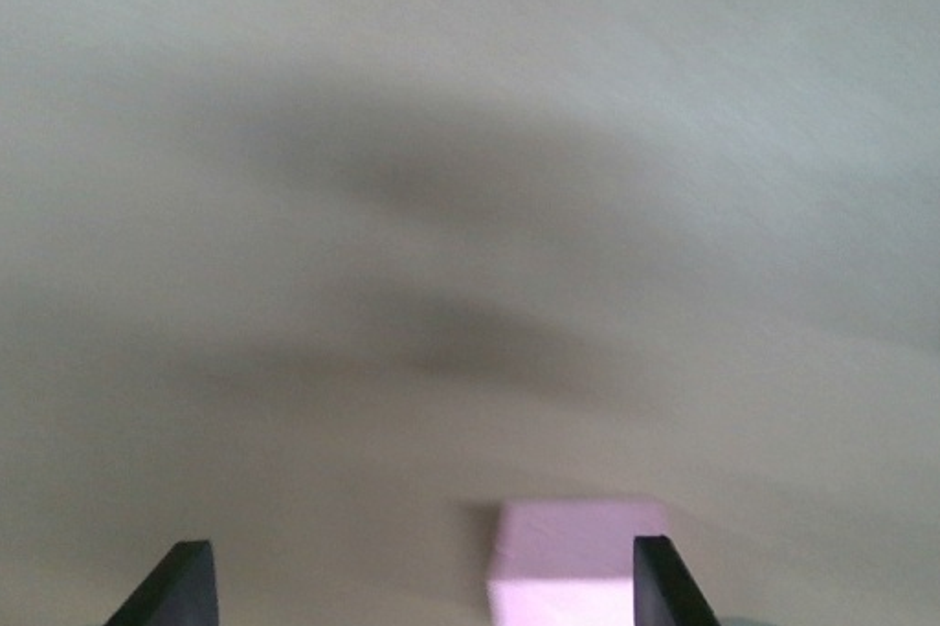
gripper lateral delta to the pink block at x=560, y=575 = right by 4cm
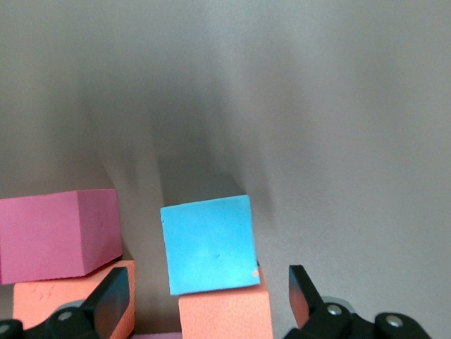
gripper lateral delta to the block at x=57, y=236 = left by 11cm
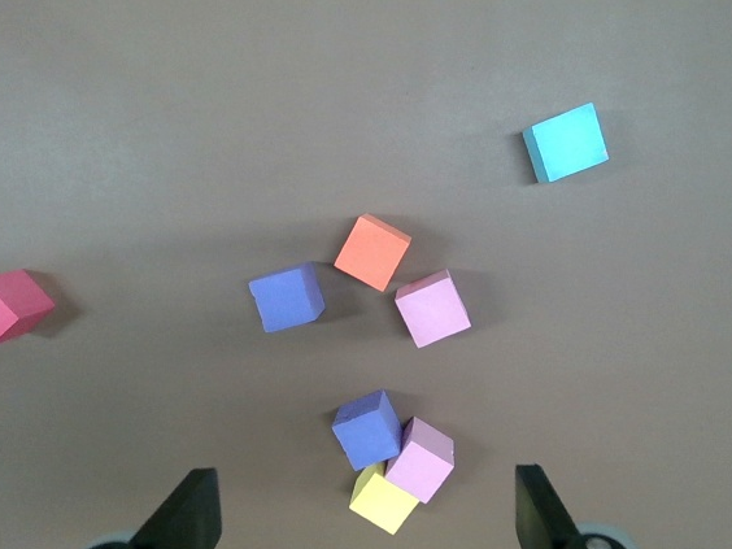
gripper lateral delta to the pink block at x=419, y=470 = right by 4cm
